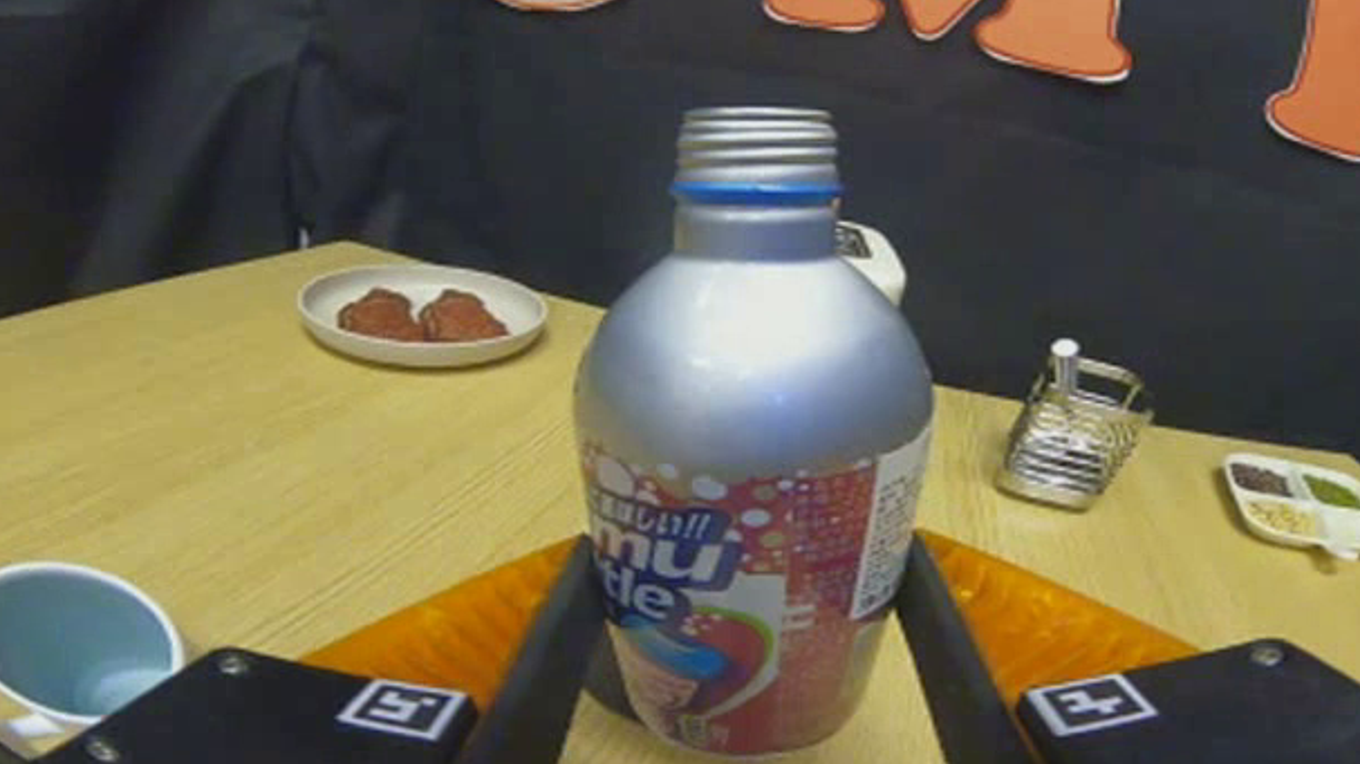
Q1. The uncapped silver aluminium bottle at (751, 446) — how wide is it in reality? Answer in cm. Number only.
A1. 6.0

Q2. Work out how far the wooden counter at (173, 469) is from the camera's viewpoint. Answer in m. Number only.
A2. 0.287

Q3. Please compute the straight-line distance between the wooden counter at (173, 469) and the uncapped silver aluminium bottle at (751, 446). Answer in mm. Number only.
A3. 364

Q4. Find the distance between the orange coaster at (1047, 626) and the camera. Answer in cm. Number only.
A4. 10.0

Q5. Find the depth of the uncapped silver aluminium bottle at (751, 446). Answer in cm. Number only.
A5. 10.6

